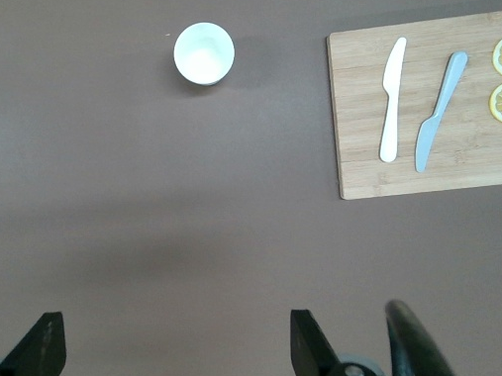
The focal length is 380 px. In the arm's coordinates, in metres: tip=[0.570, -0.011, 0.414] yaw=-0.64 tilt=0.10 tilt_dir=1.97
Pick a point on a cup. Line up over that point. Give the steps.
Cup: pixel (203, 48)
Where the gripper would land: (215, 197)
Offset right in the picture: about -0.014 m
Offset up in the picture: about 0.213 m
Picture right, in the arm's axes = (cos(yaw), sin(yaw)) = (cos(-0.64), sin(-0.64)) = (0.802, -0.597)
Picture up, in the arm's axes = (-sin(yaw), cos(yaw)) = (0.597, 0.802)
Move = offset right * picture right + offset up * picture up = -0.014 * (0.802, -0.597) + 0.213 * (0.597, 0.802) = (0.116, 0.179) m
New position = tip + move = (0.570, -0.011) + (0.116, 0.179) = (0.686, 0.168) m
Length of the move = sqrt(0.116^2 + 0.179^2) = 0.213 m
Lined up before moving (within 0.02 m)? 0.213 >= 0.02, so no
